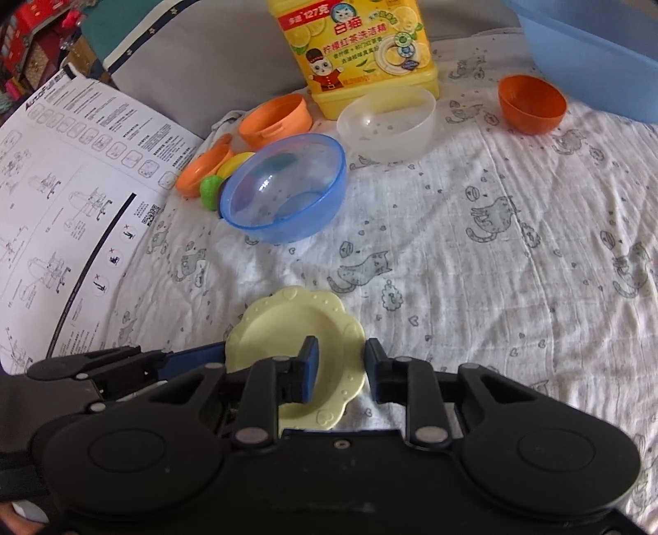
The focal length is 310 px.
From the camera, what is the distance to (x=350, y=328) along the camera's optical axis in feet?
0.519

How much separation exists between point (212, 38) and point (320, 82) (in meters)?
0.289

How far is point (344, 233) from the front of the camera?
23.0 cm

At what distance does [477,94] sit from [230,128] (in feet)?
1.239

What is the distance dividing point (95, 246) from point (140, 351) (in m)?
0.323

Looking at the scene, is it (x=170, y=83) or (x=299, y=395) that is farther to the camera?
(x=170, y=83)

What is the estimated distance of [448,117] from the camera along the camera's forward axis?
261 mm

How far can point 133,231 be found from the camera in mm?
408

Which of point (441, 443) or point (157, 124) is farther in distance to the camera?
point (157, 124)

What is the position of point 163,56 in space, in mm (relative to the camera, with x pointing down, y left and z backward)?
(-420, 347, -412)

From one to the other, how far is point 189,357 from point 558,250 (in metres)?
0.245

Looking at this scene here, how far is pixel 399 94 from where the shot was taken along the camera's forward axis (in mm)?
268

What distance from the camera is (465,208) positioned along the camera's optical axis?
8.01 inches

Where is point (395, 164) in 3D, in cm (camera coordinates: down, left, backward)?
(-9.3, -4.7, -25.1)

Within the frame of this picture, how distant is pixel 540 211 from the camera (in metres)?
0.179

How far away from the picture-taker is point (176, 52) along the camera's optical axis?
404 millimetres

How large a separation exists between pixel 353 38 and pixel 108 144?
49.0cm

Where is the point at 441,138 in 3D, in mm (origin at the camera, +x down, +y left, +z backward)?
(-121, -92, -248)

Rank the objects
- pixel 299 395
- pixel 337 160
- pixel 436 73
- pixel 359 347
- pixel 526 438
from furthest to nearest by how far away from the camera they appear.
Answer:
1. pixel 436 73
2. pixel 337 160
3. pixel 359 347
4. pixel 299 395
5. pixel 526 438

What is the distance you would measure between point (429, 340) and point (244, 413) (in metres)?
0.124

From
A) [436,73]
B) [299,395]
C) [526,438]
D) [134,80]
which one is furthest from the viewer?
[134,80]

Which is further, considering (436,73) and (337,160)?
(436,73)

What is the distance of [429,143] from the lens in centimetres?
25.0
